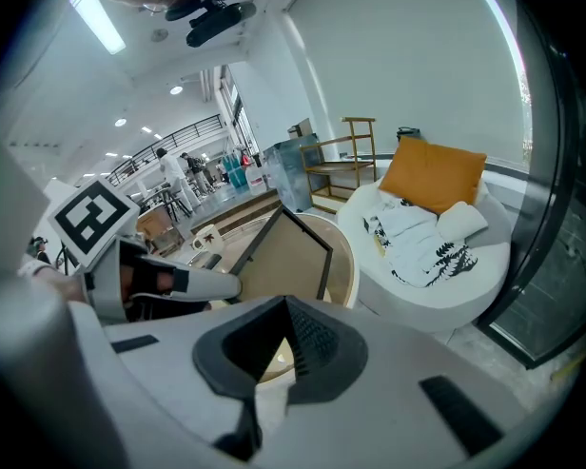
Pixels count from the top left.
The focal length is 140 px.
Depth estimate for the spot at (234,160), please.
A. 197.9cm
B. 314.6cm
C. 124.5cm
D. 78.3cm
B.

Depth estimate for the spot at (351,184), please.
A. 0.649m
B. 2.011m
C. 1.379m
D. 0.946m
C.

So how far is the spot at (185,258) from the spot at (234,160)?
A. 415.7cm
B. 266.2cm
B.

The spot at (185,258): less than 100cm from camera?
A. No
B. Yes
A.

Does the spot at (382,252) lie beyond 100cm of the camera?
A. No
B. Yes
A.

